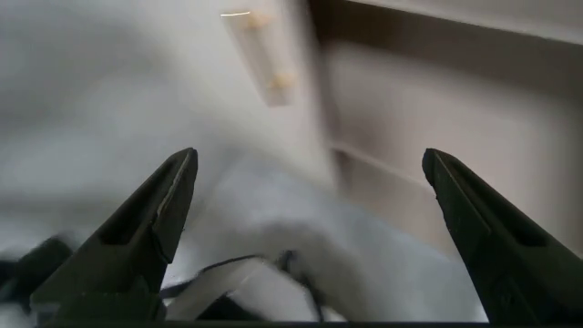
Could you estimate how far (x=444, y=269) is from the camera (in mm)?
746

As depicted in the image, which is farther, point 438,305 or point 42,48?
point 438,305

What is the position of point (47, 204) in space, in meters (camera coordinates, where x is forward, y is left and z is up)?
(0.635, 0.515, -0.089)

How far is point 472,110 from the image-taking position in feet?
1.656

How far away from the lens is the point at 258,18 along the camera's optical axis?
1.014 feet

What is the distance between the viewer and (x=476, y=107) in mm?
504

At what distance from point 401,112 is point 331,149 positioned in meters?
0.143

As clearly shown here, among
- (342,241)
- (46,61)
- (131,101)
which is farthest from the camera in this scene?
(342,241)

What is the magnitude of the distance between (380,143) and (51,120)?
0.617 meters

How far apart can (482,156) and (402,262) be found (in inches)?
16.71

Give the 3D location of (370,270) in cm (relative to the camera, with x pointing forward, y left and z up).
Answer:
(80.8, -22.3, -29.2)

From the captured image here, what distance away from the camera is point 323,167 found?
60.3 cm

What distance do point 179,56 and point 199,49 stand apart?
4.04 inches

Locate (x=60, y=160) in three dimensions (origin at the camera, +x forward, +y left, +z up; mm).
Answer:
(613, 470, 5)

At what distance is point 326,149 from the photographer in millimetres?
546

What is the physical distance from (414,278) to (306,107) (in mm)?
586

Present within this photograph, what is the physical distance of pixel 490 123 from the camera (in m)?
0.486

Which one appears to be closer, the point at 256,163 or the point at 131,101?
the point at 131,101

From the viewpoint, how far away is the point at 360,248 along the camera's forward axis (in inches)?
32.98

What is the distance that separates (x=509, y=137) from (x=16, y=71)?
0.812 m

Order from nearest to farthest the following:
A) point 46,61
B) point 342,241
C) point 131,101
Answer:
point 46,61 → point 131,101 → point 342,241

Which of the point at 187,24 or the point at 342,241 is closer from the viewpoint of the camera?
the point at 187,24

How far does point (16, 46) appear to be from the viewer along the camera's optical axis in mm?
484
